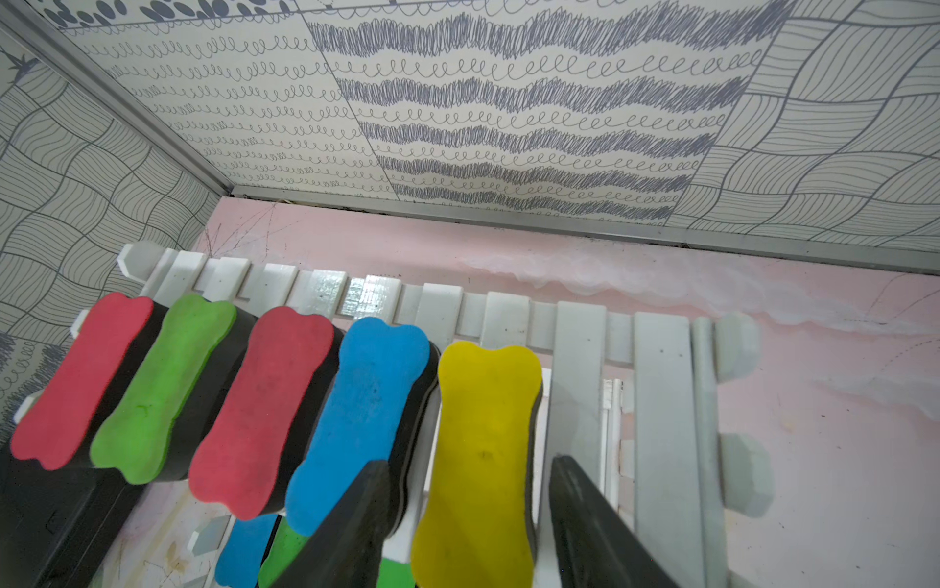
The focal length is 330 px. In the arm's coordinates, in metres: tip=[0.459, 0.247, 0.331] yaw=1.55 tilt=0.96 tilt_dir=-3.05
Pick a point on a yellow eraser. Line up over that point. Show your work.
Yellow eraser: pixel (488, 406)
Where the gripper would land: (471, 475)
Error right in the image ≈ 0.006 m
Error up in the image ≈ 0.019 m
Image right, in the arm's axes = (cos(yaw), sin(yaw)) = (cos(1.55), sin(1.55)) = (0.021, 1.000)
Image up, in the arm's axes = (-sin(yaw), cos(yaw)) = (-1.000, 0.021)
Move = error right · image right + error up · image up = 0.006 · (0.021, 1.000) + 0.019 · (-1.000, 0.021) = (-0.019, 0.006) m
Goal = tip + move = (0.459, 0.247) + (-0.019, 0.006) = (0.440, 0.253) m
Distance to move = √((-0.019)² + 0.006²) = 0.01992 m
Lined up to begin with (within 0.02 m)? 0.01992 < 0.02, so yes
